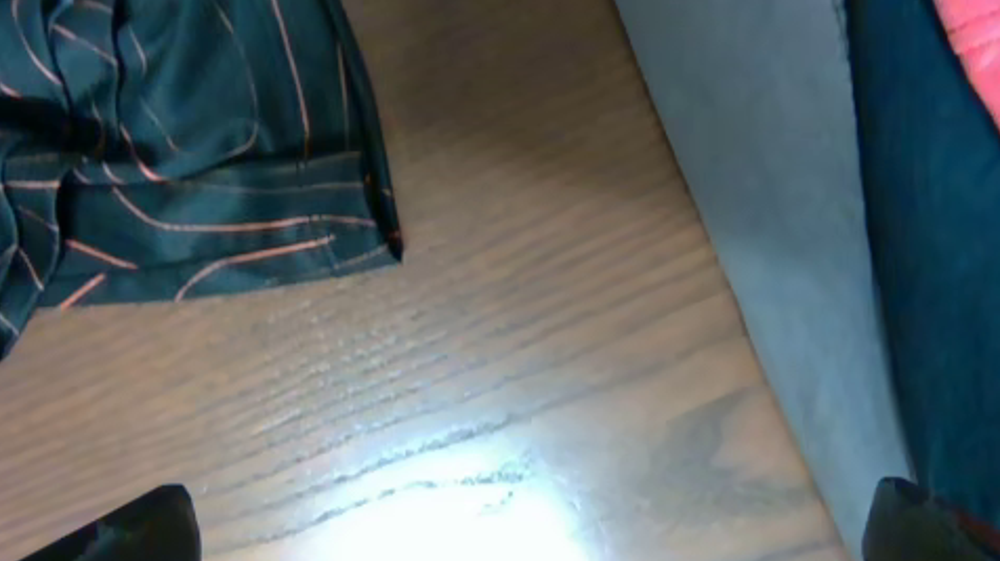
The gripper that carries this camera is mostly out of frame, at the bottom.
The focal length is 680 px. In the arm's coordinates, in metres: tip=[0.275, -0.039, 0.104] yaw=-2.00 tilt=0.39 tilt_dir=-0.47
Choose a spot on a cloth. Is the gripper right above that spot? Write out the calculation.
Cloth: pixel (122, 154)
Where the gripper would land: (519, 390)
Offset right in the image ~ -0.119 m
Offset up in the image ~ 0.071 m
Image right, in the arm's axes = (cos(yaw), sin(yaw)) = (cos(-2.00), sin(-2.00)) = (-0.416, -0.909)
Image up, in the arm's axes = (-sin(yaw), cos(yaw)) = (0.909, -0.416)
Move = offset right * image right + offset up * image up = -0.119 * (-0.416, -0.909) + 0.071 * (0.909, -0.416) = (0.114, 0.079) m
New position = tip + move = (0.275, -0.039) + (0.114, 0.079) = (0.389, 0.040) m
Length of the move = sqrt(0.114**2 + 0.079**2) = 0.139 m
Lined up (within 0.02 m)? 0.139 >= 0.02, so no
